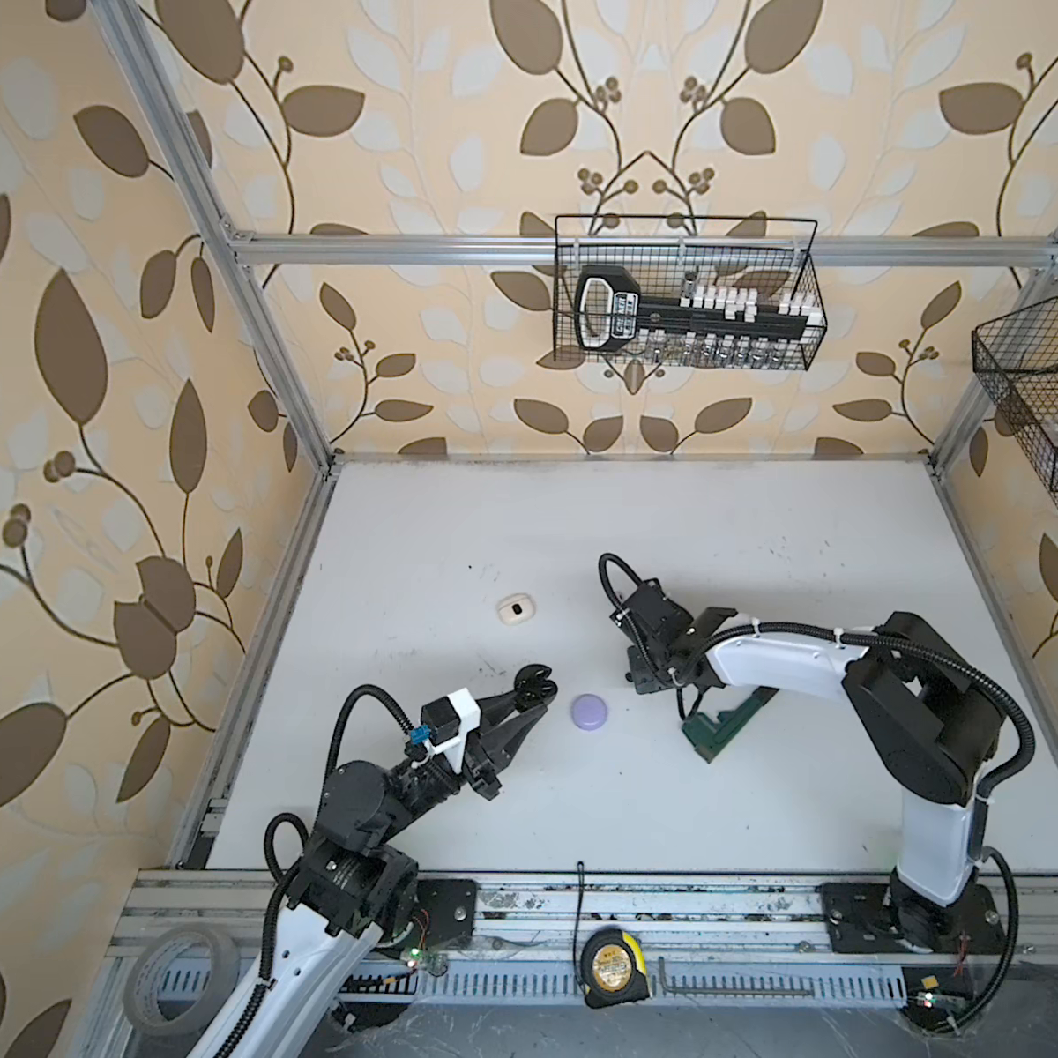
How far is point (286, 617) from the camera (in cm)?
103.2
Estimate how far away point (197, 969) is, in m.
0.720
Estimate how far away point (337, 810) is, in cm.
56.7
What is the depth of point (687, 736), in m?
0.881
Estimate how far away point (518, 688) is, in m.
0.685
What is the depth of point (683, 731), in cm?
88.4
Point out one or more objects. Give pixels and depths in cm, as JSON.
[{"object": "white earbud charging case", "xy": [512, 610], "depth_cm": 99.1}, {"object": "purple round earbud case", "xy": [589, 712], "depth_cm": 90.1}, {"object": "yellow black tape measure", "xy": [613, 968], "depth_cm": 69.0}]
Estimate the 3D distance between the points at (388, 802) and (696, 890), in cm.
41.0
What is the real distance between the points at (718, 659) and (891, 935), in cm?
39.7
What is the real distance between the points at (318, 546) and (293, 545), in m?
0.088
